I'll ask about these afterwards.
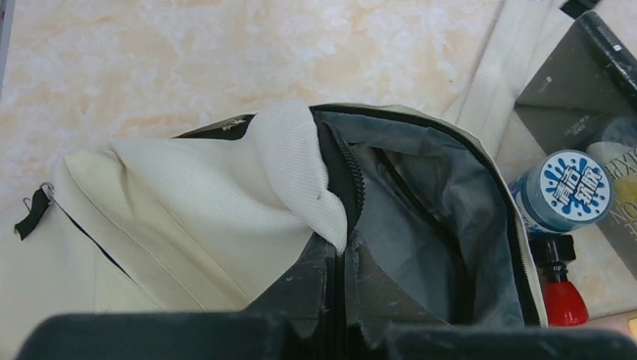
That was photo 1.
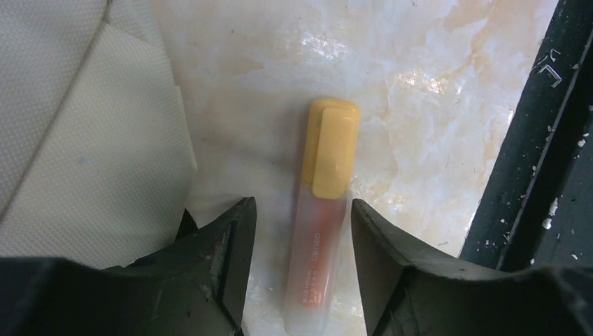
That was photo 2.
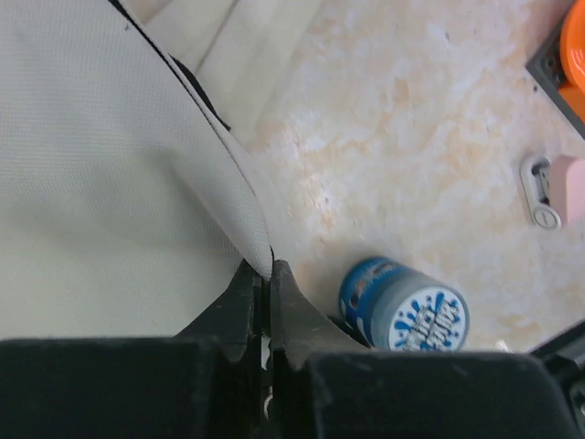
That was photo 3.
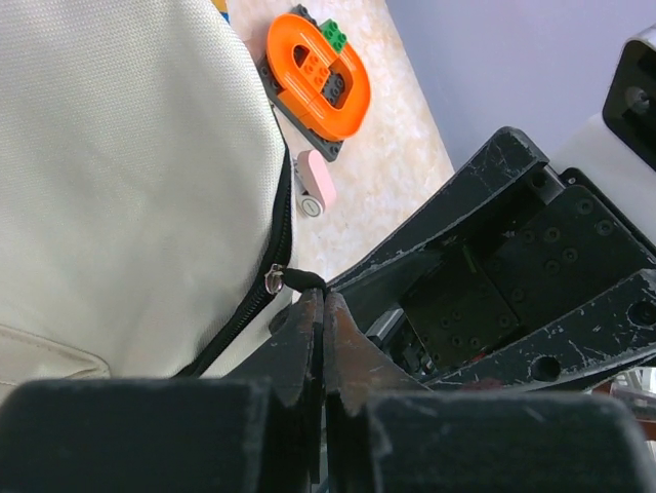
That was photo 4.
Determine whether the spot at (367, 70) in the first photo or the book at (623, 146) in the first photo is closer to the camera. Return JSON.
{"value": "book at (623, 146) in the first photo"}
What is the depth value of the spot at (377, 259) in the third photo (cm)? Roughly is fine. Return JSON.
{"value_cm": 32}
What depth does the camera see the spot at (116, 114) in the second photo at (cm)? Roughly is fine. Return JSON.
{"value_cm": 10}
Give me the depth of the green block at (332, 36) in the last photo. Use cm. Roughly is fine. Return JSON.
{"value_cm": 49}
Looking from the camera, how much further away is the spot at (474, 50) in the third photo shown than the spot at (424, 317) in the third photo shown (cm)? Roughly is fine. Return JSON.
{"value_cm": 6}
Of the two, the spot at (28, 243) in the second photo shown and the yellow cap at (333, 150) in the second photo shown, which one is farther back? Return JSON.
{"value": "yellow cap at (333, 150) in the second photo shown"}
